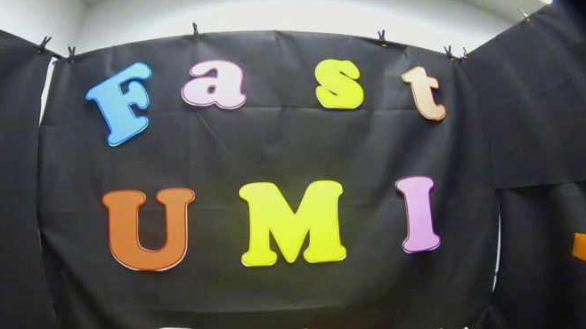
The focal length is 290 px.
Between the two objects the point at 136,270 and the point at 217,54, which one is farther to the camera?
the point at 217,54

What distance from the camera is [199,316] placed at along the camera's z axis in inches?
28.93

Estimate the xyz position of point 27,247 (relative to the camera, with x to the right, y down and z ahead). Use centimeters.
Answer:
(-82.8, 25.8, 57.0)

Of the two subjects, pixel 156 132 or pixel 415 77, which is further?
pixel 415 77

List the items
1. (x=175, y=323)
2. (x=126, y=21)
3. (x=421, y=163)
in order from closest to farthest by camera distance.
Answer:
(x=175, y=323), (x=421, y=163), (x=126, y=21)

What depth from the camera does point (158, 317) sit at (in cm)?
70.0

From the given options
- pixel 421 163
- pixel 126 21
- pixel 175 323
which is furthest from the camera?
pixel 126 21

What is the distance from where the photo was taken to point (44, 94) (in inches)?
33.47

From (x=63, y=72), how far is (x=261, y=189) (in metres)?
1.029

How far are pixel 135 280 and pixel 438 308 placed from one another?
107.4 centimetres

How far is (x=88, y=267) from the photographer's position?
27.04 inches

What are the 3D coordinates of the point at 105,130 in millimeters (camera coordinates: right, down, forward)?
(-655, -172, 862)

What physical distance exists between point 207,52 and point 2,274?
1168 millimetres

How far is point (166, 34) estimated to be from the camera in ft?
3.775

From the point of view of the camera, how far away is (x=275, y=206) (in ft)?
2.997

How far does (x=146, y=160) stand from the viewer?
0.863 meters

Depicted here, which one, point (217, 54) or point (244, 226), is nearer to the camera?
point (244, 226)

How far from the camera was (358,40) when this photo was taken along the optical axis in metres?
1.204

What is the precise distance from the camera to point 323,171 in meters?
0.995

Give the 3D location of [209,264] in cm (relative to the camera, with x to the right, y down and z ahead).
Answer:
(-25.3, 35.0, 80.1)

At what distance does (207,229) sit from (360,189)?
545 millimetres

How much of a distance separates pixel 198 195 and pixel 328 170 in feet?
1.489

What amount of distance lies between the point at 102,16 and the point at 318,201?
1.629 meters
